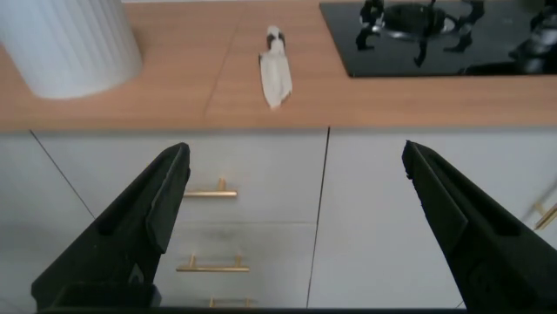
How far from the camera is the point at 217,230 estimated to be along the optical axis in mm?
536

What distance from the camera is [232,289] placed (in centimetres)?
74.4

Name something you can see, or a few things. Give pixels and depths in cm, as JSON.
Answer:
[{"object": "pale drawer fronts", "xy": [260, 228], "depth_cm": 53.2}]

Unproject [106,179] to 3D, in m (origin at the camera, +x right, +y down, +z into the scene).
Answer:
(-0.259, 0.032, 0.431)

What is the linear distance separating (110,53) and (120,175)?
0.174 metres

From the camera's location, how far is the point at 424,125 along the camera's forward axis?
0.339 meters

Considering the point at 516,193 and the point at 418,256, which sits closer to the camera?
the point at 516,193

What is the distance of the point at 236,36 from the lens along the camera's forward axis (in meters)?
0.541

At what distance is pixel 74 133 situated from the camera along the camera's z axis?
36.0cm

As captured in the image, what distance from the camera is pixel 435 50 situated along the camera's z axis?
1.530 feet

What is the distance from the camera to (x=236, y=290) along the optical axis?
29.70 inches

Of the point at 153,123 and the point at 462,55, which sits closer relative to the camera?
the point at 153,123

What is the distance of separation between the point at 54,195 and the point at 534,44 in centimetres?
82.5

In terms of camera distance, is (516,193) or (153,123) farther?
(516,193)

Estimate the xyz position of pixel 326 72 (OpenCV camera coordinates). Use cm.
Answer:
(7.4, -12.4, 41.3)

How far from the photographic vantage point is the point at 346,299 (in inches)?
32.51

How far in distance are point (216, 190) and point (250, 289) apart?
41.8 centimetres

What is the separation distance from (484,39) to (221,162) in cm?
51.0
